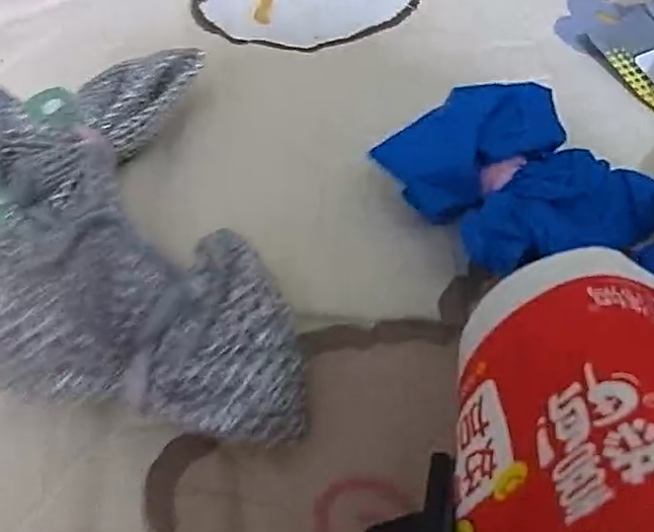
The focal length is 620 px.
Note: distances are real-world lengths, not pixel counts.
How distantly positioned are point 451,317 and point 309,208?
5.9 centimetres

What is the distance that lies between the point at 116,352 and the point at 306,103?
13.0 cm

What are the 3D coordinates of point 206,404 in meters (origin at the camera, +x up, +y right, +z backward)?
(-0.031, -0.029, -0.141)

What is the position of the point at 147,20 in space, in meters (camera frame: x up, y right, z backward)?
(0.118, -0.092, -0.280)

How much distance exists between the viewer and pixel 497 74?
9.37 inches

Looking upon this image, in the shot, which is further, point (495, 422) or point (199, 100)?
point (199, 100)

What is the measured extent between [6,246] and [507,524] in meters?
0.115

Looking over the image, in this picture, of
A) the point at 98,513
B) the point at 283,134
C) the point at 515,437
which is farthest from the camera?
the point at 283,134

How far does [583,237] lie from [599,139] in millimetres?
70

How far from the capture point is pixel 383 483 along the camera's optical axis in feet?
0.472

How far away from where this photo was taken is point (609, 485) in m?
0.067

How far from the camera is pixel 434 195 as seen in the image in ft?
0.556

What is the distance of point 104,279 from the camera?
0.132m

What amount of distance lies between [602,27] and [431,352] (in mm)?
191

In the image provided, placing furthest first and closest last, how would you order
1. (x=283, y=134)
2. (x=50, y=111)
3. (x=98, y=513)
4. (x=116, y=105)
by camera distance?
1. (x=50, y=111)
2. (x=283, y=134)
3. (x=116, y=105)
4. (x=98, y=513)

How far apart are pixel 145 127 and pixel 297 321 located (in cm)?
9.0

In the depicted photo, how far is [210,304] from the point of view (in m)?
0.141

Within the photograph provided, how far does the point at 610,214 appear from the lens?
6.69 inches

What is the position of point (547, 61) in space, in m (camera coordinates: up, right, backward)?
(0.089, 0.090, -0.244)

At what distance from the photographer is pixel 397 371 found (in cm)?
16.2

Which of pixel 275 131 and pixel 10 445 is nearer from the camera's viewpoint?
pixel 10 445

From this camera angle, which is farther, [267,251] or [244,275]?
[267,251]

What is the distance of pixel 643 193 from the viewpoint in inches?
6.87
